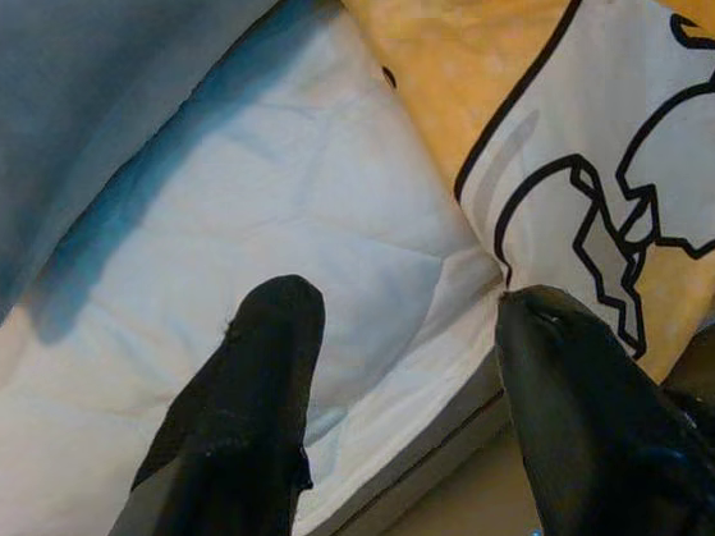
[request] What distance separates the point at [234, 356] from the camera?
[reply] about 7.8 centimetres
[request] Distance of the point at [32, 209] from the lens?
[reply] about 27.8 centimetres
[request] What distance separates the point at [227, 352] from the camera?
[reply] about 8.0 centimetres
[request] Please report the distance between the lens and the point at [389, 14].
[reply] about 33.5 centimetres
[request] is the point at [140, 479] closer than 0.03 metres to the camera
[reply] no
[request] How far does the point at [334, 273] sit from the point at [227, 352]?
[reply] about 23.9 centimetres
